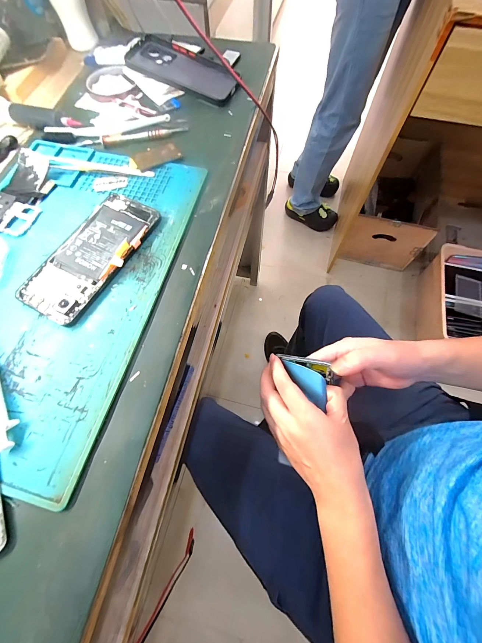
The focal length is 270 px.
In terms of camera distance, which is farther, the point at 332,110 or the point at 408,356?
the point at 332,110

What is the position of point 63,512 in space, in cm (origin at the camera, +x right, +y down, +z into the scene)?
(-13.4, 14.4, 20.6)

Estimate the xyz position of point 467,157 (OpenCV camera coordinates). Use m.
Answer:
(0.932, -0.678, 1.125)

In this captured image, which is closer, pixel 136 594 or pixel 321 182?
pixel 136 594

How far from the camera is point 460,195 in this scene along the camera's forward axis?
129.5cm

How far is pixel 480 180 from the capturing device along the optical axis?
3.945 ft

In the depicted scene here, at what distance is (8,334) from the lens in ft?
0.858

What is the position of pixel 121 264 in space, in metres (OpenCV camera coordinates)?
(-0.123, -0.059, 0.281)

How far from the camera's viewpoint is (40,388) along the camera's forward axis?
0.243m

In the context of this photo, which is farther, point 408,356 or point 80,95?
point 80,95

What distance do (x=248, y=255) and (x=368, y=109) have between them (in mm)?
668

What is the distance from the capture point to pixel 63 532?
201 millimetres

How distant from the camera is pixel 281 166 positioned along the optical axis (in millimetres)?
1919

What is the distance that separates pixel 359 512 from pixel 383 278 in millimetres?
1140

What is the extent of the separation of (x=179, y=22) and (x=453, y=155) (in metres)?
1.165

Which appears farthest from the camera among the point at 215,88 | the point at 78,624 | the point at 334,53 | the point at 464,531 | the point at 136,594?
the point at 334,53

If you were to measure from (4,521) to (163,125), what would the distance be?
1.537 ft

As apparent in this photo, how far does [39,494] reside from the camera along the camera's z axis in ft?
0.689

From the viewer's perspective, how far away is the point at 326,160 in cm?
100.2

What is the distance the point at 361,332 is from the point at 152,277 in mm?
447

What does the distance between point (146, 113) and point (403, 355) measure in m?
0.470

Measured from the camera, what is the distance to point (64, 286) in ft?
0.901

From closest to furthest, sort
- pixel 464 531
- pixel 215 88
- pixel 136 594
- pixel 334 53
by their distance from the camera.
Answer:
pixel 464 531
pixel 136 594
pixel 215 88
pixel 334 53
